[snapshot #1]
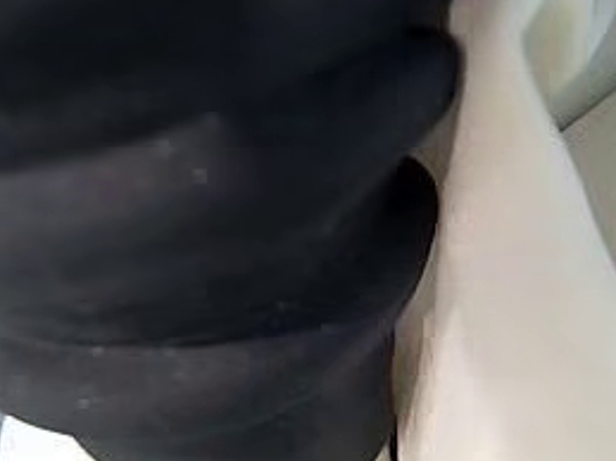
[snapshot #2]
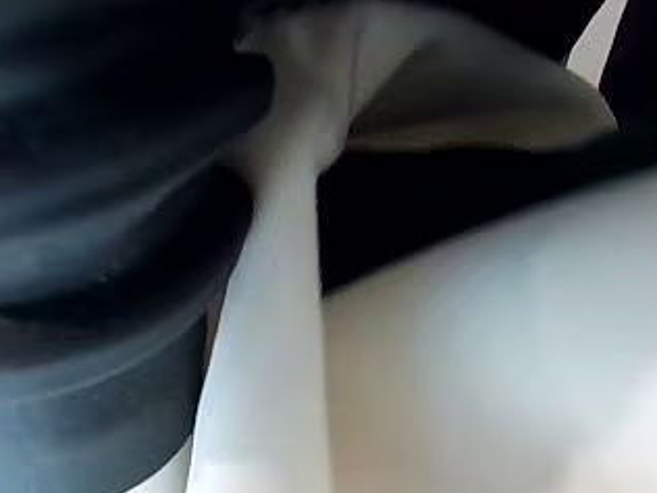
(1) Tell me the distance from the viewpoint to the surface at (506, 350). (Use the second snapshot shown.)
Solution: 8.1cm
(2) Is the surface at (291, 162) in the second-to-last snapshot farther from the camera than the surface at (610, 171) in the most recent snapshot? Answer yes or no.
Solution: No
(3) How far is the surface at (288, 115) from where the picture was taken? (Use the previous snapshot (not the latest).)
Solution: 6.4cm
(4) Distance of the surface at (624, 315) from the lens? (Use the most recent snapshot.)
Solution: 7.7cm
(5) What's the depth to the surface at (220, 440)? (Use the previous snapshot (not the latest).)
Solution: 7.7cm
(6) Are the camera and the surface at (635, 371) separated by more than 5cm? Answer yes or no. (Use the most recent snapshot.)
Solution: Yes
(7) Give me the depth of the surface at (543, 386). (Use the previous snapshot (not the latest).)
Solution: 7.9cm
